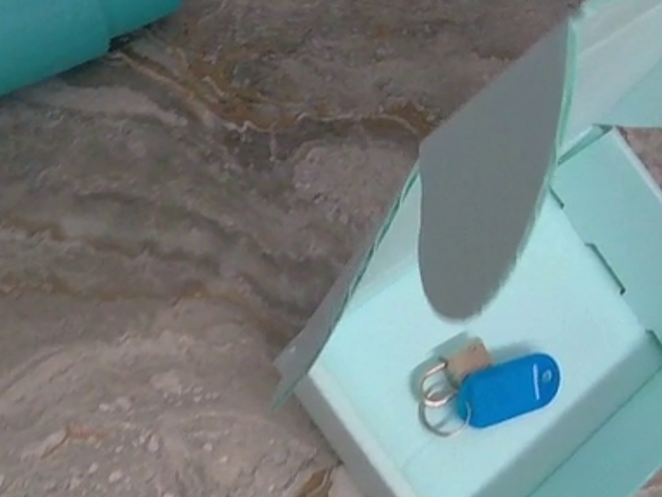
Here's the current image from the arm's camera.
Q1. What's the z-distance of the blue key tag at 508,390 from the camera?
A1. Roughly 25.7 cm from the viewpoint.

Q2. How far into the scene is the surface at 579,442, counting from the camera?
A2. Somewhere near 26.9 cm.

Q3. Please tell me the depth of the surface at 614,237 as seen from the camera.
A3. Approximately 28.8 cm.

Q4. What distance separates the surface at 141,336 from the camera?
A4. The depth is 23.1 cm.

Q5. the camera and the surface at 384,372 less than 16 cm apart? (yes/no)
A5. no

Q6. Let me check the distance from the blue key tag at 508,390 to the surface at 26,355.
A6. About 17.3 cm.

